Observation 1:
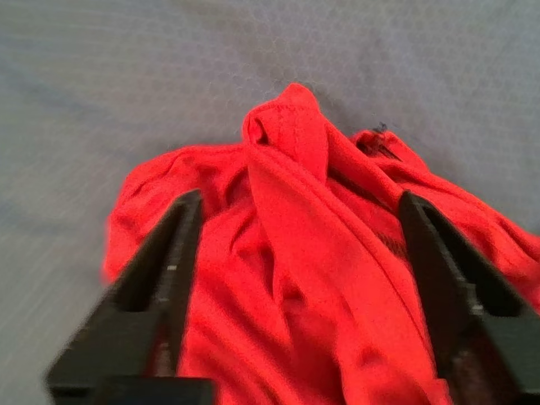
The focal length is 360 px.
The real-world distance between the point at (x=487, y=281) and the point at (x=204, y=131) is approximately 14.5cm.
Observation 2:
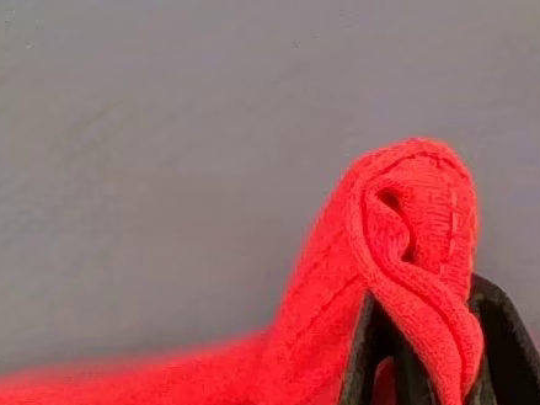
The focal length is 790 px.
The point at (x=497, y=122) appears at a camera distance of 17.4cm.
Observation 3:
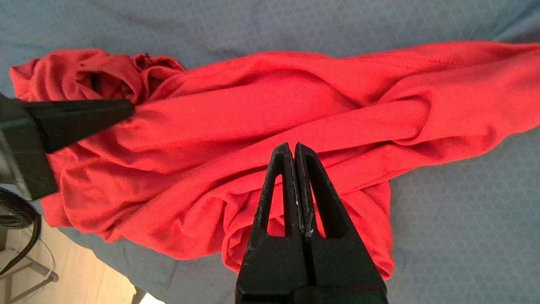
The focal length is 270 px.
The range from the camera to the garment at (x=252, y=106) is 21.0cm.
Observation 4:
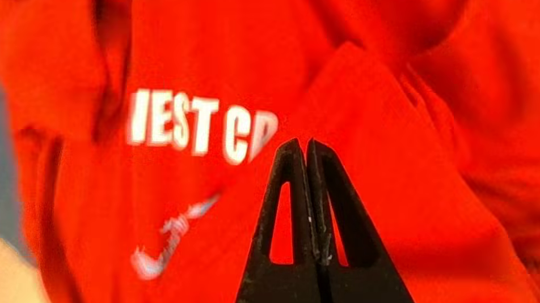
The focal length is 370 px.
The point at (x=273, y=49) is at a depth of 18.3cm.
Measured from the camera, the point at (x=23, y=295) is 100.3cm away.
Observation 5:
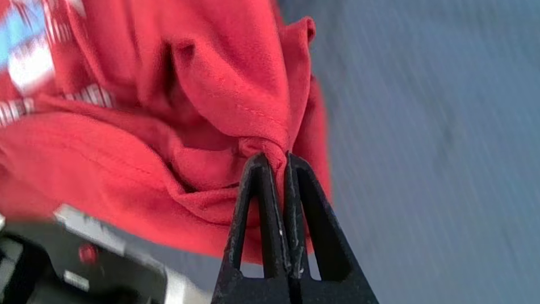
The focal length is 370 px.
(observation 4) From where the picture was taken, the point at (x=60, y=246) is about 21.7cm away.
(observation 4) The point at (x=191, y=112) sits 19.0cm from the camera.
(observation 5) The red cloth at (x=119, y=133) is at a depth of 17.1cm.
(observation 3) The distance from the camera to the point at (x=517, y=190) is 19.5cm.
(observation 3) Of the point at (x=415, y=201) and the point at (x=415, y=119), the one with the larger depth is the point at (x=415, y=201).
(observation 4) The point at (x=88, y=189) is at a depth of 21.4cm.
